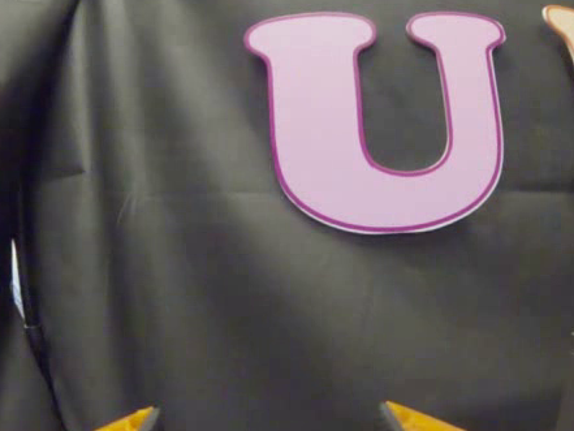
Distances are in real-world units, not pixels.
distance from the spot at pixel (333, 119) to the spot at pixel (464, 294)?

About 26.5 centimeters

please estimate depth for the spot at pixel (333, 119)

About 46.1 centimeters

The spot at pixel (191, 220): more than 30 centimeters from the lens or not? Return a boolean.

True

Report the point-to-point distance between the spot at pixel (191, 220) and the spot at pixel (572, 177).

About 45.7 centimeters

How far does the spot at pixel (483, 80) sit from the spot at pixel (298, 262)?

About 32.9 centimeters

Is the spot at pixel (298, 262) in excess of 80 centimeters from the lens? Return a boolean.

False

